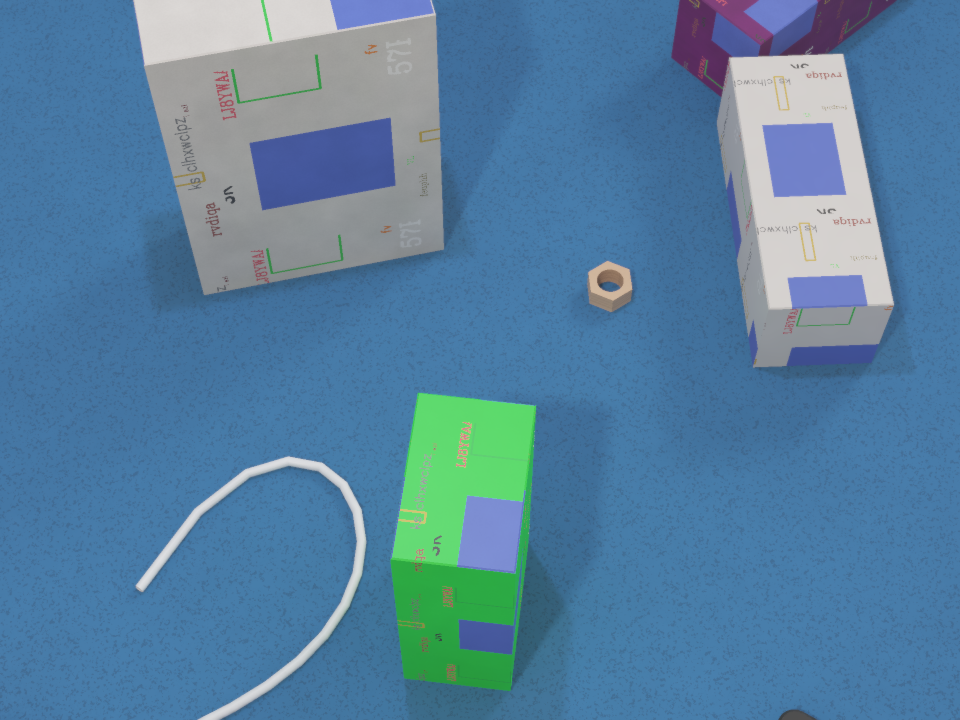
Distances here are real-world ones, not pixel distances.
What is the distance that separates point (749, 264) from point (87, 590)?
1.426ft

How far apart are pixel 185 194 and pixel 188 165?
0.085 feet

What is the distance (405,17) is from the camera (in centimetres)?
87.0

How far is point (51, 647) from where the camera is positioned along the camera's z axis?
0.92 m

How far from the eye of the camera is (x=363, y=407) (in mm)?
999

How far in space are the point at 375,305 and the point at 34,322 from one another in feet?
0.69

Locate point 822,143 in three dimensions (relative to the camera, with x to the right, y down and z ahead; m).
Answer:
(0.210, -0.132, 1.017)

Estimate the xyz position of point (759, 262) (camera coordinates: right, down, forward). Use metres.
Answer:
(0.164, -0.057, 0.978)

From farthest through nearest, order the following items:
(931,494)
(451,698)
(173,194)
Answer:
(173,194) → (931,494) → (451,698)

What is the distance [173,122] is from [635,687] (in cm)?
39.6

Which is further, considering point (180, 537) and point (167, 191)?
point (167, 191)

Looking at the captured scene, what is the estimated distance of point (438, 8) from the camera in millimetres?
1163

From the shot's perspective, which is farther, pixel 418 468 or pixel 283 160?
pixel 283 160

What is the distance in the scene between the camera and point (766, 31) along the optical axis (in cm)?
105.7

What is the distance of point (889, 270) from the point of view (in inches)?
41.32

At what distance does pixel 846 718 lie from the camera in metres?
0.90

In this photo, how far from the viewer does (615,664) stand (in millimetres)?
915

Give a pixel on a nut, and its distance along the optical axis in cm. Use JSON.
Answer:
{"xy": [609, 275], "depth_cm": 103.9}
